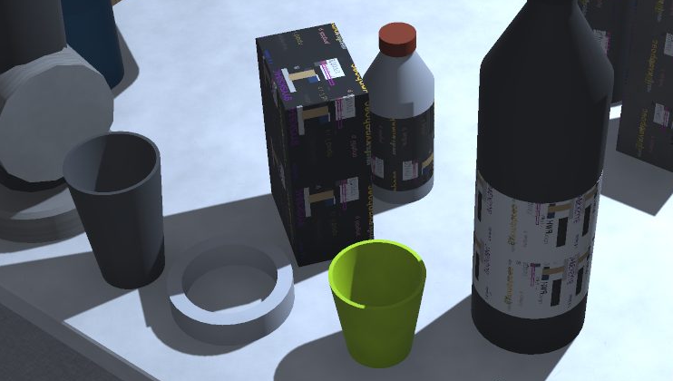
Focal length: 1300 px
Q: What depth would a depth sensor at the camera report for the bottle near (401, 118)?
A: About 1055 millimeters.
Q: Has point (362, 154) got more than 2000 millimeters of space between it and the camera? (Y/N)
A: N
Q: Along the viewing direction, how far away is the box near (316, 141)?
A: Around 983 millimeters.
